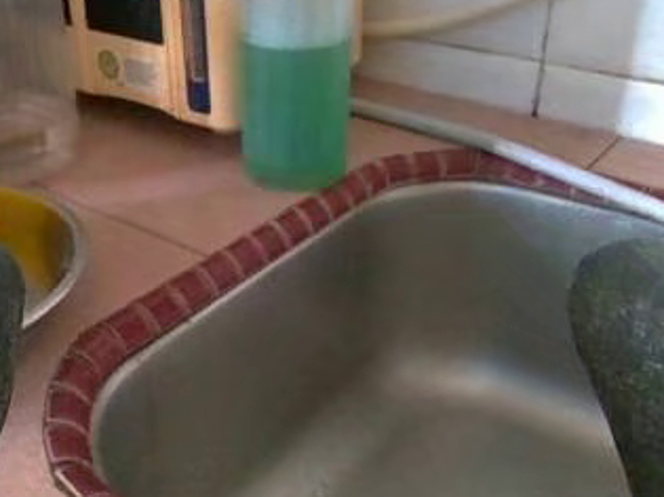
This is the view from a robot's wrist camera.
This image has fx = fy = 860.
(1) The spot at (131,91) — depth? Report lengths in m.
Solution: 0.515 m
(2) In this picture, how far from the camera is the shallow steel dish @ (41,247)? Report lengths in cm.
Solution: 37.3 cm
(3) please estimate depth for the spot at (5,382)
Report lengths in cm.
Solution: 9.1 cm
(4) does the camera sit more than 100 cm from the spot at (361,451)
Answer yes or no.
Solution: No
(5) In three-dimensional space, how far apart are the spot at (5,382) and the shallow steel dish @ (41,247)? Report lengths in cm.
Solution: 29.8 cm
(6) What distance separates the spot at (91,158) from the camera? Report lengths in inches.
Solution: 19.6 in
